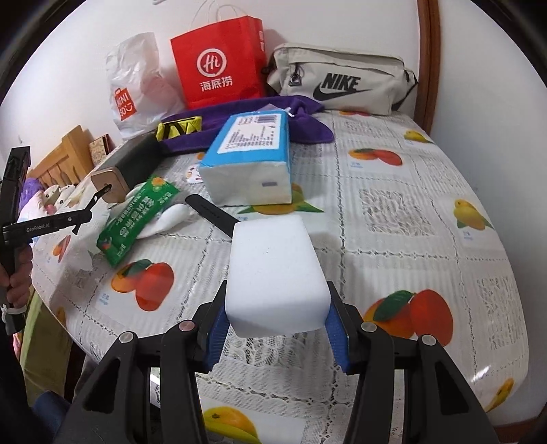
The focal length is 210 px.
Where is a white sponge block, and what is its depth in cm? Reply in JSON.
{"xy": [274, 273], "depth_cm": 10.4}
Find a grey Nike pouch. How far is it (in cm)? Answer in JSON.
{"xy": [342, 82], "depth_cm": 38.6}
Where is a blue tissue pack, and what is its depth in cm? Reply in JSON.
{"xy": [250, 157], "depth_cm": 19.0}
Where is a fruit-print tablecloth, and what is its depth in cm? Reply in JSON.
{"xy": [410, 222], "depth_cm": 19.1}
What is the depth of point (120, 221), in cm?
20.2
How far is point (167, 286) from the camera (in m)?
0.169
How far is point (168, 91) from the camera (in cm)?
45.1
